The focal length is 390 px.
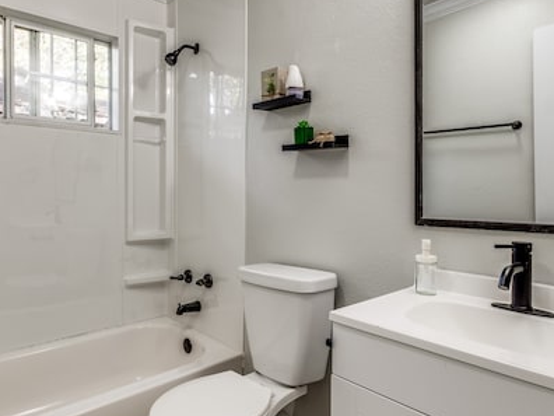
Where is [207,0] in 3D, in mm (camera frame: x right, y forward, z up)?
(-405, 2174, 1197)

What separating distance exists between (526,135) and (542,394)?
2.40 ft

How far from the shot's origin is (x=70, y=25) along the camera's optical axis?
81.9 inches

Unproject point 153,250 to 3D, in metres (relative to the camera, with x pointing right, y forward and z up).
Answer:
(-0.81, 2.48, -0.27)

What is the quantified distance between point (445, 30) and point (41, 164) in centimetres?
198

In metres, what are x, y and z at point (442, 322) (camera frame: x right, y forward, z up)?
(0.48, 1.20, -0.33)

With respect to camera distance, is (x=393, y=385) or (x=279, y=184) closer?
(x=393, y=385)

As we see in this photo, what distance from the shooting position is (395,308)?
114cm

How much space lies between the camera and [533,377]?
2.51 ft

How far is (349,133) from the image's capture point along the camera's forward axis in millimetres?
1569

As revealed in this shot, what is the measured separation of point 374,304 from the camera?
3.84ft

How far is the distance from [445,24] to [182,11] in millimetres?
1678

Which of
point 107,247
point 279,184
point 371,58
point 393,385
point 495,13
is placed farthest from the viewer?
point 107,247

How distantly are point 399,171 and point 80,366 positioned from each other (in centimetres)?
193

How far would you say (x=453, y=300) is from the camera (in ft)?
4.05

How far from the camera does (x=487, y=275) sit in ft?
4.09

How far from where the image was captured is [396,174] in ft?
4.74

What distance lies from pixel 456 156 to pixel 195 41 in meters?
1.67

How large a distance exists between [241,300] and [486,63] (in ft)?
4.83

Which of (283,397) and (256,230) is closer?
(283,397)

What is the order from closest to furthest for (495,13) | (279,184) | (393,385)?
1. (393,385)
2. (495,13)
3. (279,184)

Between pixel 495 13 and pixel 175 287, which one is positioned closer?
pixel 495 13

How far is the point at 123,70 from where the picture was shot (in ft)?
7.47
